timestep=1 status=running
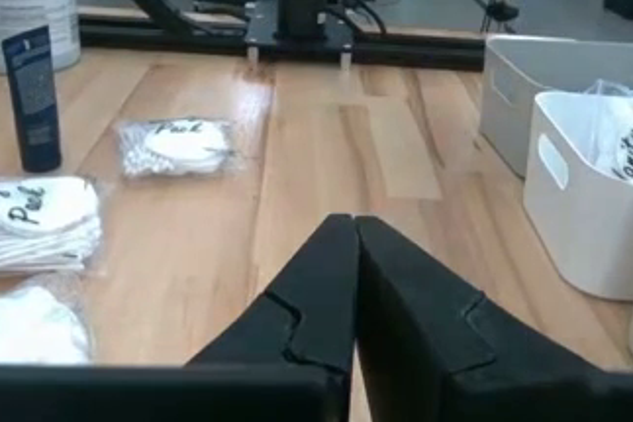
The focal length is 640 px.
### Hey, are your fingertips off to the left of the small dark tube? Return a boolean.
false

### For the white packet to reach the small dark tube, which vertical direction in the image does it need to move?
up

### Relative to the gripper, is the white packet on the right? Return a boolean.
false

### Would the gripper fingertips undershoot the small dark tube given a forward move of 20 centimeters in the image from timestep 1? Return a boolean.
true

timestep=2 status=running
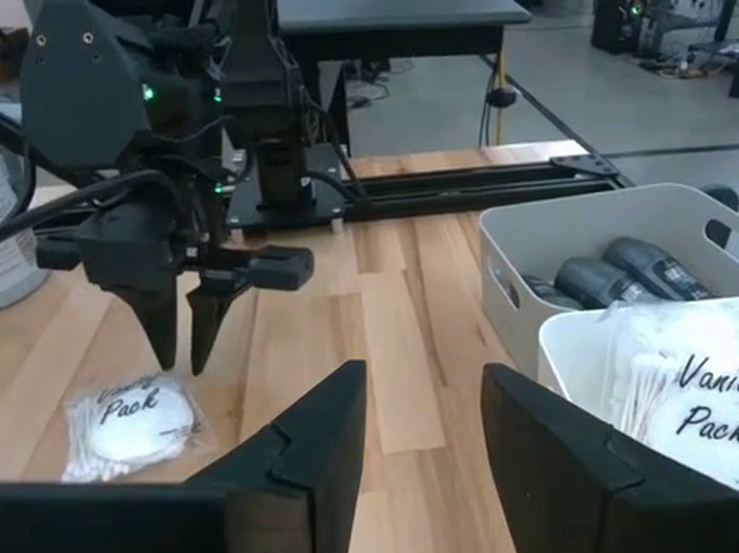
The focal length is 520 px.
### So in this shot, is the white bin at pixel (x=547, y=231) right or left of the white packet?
right

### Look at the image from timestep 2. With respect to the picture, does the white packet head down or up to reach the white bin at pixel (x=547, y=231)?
up

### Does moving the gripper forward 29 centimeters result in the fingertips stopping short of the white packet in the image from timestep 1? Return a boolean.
false

